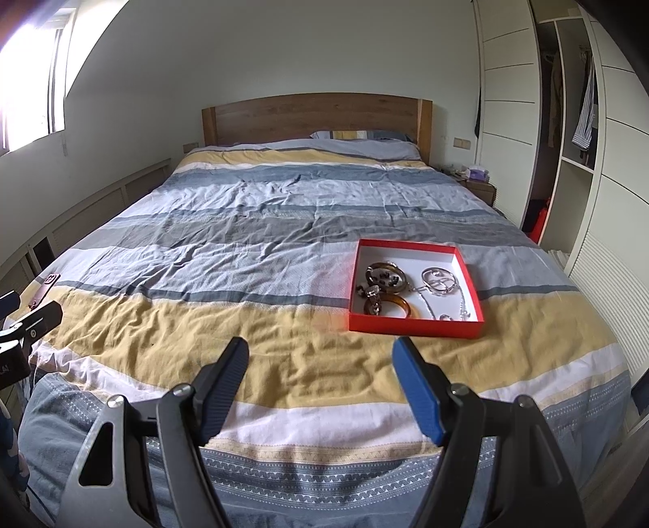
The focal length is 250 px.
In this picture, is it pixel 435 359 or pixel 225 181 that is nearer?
pixel 435 359

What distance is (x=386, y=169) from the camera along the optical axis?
4.094 feet

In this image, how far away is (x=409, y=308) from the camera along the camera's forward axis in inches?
14.51

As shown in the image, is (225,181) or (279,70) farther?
(279,70)

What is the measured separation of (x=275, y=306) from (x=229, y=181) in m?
0.939

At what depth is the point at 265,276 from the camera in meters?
0.457

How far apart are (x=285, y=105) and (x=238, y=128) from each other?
42.4 cm

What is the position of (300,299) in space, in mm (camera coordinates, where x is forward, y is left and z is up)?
(404, 33, -43)

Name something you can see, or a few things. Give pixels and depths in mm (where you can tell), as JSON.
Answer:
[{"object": "silver chain", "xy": [463, 303]}, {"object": "shallow red box", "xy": [413, 325], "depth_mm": 321}, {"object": "dark ring-shaped bracelet", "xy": [383, 273]}, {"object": "brown bangle", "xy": [396, 301]}]

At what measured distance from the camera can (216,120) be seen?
5.426 ft

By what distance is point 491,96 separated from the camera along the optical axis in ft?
4.117

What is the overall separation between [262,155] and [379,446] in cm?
161.0

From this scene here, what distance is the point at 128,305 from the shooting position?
379 mm

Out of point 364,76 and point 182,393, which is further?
point 364,76

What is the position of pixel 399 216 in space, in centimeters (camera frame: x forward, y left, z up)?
(68.9, -23.0, 16.5)

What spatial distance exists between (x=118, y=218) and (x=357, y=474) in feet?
3.834

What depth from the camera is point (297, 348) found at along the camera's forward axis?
1.047 ft

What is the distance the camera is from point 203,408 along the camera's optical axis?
66 mm
